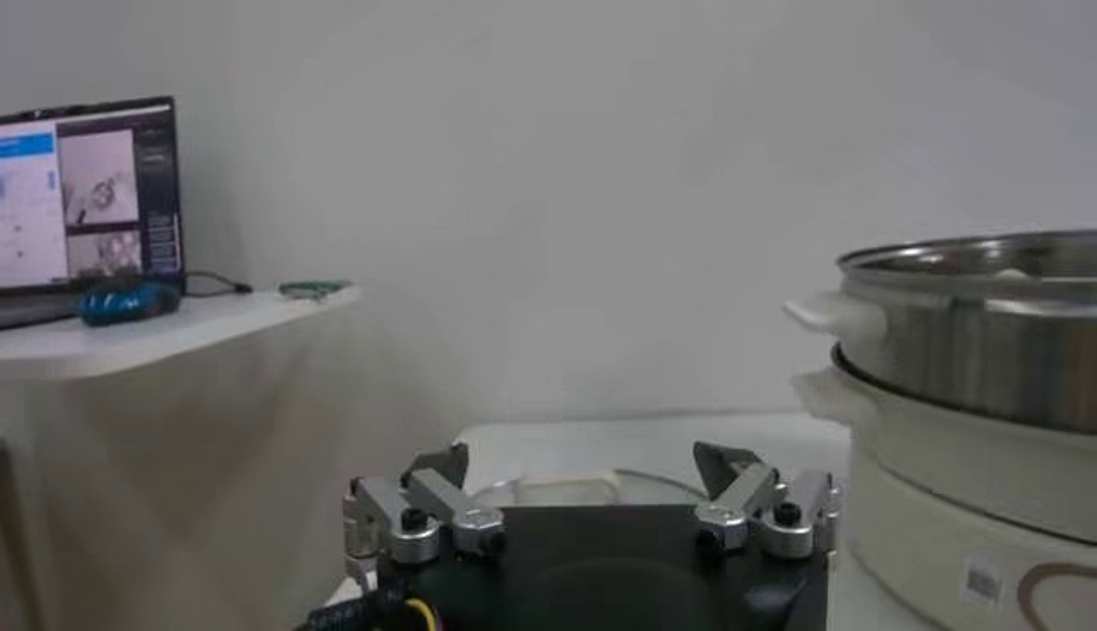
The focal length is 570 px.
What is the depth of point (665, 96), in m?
0.680
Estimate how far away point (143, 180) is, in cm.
72.5
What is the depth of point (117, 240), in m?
0.733
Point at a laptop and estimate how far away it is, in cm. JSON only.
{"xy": [89, 156], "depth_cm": 73.9}
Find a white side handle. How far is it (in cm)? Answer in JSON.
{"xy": [835, 314], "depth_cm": 35.5}
